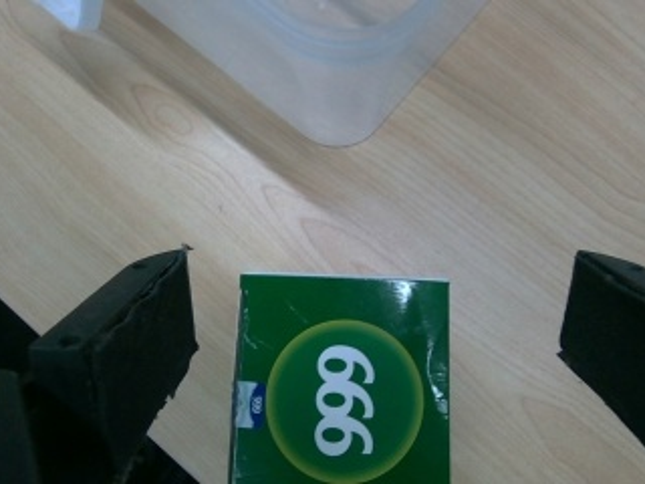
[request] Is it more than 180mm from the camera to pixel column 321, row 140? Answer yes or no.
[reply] Yes.
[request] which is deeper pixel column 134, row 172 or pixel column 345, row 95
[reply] Pixel column 134, row 172.
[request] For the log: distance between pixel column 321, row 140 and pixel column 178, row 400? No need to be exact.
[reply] 154mm.
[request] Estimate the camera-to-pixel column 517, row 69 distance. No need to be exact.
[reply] 255mm.
